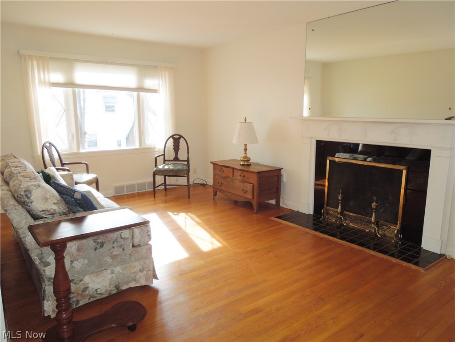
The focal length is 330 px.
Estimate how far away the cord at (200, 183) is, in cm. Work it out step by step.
Endpoints: (192, 181), (207, 184)
Actual span: about 27.1 cm
Span in pixels = sqrt((207 - 192)^2 + (184 - 181)^2) = 15 px
Depth = focal length * actual span / span in pixels = 330 * 27.1 / 15 = 596.2 cm
